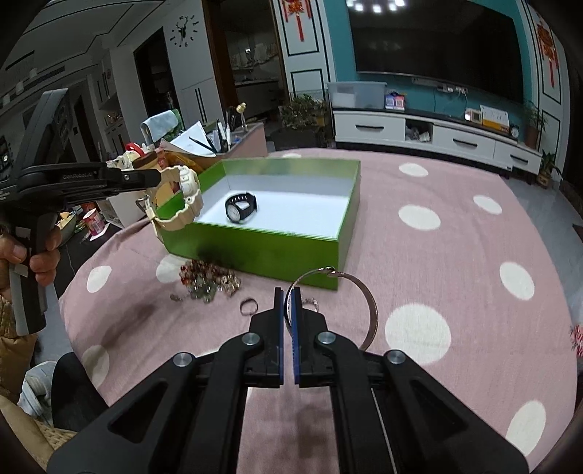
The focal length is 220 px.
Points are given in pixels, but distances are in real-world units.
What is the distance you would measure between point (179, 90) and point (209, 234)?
10.560 ft

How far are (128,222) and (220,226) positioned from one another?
37.3 centimetres

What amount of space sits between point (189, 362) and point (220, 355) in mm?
12

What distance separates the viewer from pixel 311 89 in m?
1.825

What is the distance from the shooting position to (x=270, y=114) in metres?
3.494

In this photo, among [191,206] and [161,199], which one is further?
[161,199]

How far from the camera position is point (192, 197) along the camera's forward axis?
19.0 cm

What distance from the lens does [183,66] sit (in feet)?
6.769

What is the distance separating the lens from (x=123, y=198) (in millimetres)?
412

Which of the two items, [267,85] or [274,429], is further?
[267,85]

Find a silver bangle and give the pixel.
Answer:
(368, 306)

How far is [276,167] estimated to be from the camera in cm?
39.6

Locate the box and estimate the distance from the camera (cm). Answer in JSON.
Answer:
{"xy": [255, 248], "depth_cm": 23.8}

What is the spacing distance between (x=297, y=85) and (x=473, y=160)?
1.770 metres

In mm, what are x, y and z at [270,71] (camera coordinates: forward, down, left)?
(3253, -3007, 330)

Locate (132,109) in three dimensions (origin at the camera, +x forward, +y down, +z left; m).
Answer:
(2.504, -2.030, 2.486)

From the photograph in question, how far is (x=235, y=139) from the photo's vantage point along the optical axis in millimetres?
594

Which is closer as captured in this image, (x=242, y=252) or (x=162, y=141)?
(x=242, y=252)

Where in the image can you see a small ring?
(249, 306)

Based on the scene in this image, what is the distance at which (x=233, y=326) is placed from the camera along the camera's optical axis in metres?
0.219
